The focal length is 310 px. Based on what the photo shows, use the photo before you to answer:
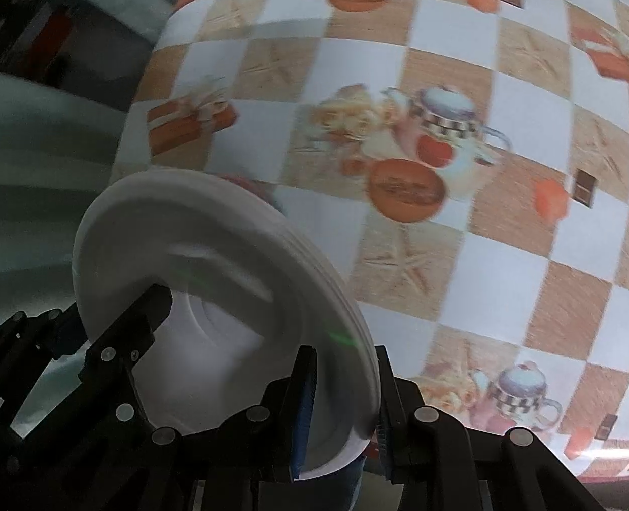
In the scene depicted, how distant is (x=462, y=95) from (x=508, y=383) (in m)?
0.21

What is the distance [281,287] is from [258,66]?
187 millimetres

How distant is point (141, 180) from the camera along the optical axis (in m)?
0.08

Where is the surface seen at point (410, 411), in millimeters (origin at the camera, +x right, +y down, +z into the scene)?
(26, 43, 76)

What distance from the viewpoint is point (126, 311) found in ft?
0.38

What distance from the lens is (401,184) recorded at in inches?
7.58

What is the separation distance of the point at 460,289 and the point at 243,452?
0.560ft

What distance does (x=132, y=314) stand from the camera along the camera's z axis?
0.12m

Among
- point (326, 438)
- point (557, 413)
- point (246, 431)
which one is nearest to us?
point (246, 431)

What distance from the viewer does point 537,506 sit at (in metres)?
0.04

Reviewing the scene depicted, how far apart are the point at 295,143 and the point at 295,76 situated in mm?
55

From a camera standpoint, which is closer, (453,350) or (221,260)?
(221,260)

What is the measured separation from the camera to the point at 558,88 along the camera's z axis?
153mm

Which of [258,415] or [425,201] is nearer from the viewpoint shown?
[258,415]

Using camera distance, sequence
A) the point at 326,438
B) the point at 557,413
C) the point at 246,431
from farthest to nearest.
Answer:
the point at 557,413, the point at 326,438, the point at 246,431

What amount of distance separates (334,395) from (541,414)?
7.58 inches

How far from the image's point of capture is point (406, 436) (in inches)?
2.66

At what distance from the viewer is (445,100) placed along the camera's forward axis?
0.18m

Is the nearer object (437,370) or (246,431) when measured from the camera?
(246,431)

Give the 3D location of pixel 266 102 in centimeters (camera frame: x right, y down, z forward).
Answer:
(-3.8, -11.5, 21.3)

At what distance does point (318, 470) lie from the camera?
0.10 meters

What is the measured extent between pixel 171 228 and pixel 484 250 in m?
0.18

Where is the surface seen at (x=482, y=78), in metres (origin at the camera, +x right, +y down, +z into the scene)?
(0.114, -0.128, 0.170)
